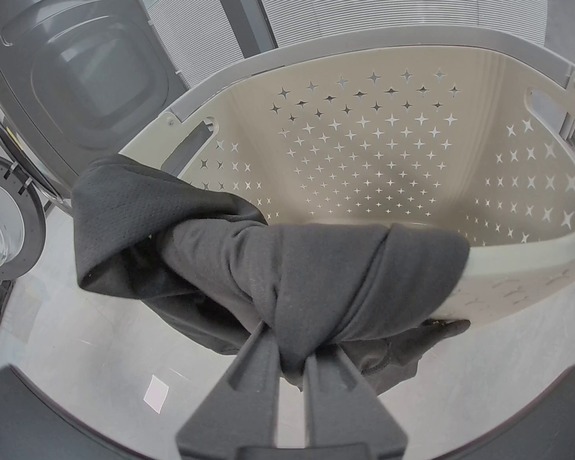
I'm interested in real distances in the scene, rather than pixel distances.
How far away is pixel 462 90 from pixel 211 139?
1.051ft

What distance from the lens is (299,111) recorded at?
0.856 feet

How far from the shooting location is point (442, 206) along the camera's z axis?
311 mm

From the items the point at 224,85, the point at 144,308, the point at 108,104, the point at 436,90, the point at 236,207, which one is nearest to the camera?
the point at 236,207

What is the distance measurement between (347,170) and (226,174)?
0.198 metres

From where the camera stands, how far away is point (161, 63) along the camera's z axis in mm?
346

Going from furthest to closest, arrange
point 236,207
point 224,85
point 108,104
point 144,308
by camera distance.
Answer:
1. point 144,308
2. point 108,104
3. point 224,85
4. point 236,207

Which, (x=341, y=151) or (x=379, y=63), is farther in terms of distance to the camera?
(x=341, y=151)

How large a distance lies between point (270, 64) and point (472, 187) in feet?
1.099

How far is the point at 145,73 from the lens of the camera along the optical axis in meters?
0.320

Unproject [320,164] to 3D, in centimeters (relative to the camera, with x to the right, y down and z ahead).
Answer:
(5.6, -11.1, 33.5)

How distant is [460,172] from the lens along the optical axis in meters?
0.241

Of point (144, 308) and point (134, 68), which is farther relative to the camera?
point (144, 308)

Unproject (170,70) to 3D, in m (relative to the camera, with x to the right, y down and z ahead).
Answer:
(-0.297, -0.393, 0.377)

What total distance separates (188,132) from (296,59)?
0.527ft

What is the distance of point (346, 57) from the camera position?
0.603ft

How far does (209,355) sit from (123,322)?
34.1cm

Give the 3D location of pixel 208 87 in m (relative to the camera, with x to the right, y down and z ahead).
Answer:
(-0.103, -0.180, 0.214)

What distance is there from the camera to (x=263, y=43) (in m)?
0.535

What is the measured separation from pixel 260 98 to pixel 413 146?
9.13 inches

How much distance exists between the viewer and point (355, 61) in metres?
0.185

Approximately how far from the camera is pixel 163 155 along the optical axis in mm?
184

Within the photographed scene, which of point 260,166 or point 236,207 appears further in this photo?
point 260,166
